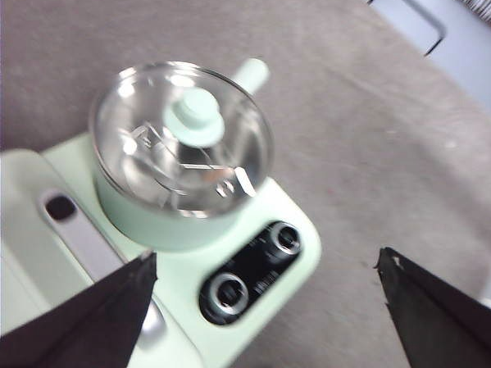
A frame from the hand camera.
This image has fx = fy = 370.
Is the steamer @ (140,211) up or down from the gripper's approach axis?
down
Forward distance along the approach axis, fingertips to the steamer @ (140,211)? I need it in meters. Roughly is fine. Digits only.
0.16
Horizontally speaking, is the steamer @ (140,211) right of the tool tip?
no
